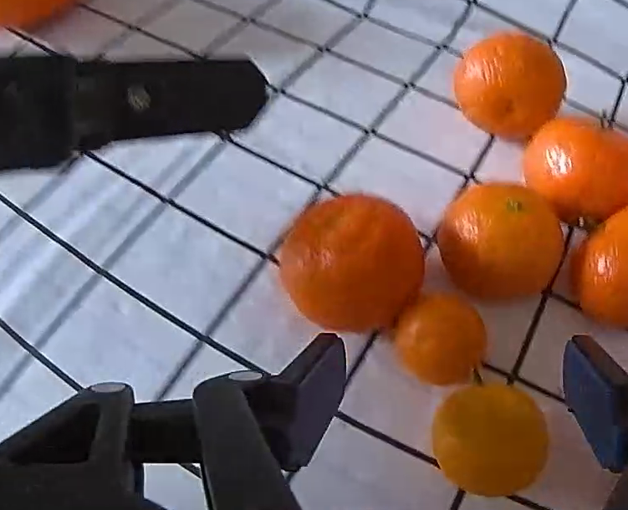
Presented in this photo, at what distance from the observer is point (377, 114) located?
0.897 feet

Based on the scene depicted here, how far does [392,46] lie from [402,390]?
0.606 ft

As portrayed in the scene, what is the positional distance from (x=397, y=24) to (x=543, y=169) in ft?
0.451

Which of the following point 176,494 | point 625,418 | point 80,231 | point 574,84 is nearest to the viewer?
point 625,418

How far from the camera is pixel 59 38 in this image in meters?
0.300

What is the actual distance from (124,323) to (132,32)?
169 mm

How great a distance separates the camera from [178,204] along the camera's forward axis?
9.45 inches

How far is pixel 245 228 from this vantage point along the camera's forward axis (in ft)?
0.768

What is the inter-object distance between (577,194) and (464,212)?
0.045 m

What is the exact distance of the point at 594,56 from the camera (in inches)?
11.63

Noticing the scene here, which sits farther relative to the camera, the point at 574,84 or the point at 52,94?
the point at 574,84

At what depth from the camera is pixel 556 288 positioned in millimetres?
221

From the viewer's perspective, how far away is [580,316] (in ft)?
0.700

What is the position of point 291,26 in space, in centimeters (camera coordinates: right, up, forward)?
(-1.5, 11.8, 31.0)

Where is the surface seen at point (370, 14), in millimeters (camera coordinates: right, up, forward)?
(28, 129, 319)

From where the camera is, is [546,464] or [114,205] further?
[114,205]

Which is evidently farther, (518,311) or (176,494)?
(518,311)

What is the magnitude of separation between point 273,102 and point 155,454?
21.1 centimetres

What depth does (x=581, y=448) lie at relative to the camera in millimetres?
184

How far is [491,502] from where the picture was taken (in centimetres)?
17.6

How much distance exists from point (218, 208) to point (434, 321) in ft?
0.324

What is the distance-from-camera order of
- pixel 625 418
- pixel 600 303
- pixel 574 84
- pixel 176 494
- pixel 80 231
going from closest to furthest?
1. pixel 625 418
2. pixel 176 494
3. pixel 600 303
4. pixel 80 231
5. pixel 574 84

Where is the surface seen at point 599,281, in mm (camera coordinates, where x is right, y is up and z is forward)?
(97, -10, 197)
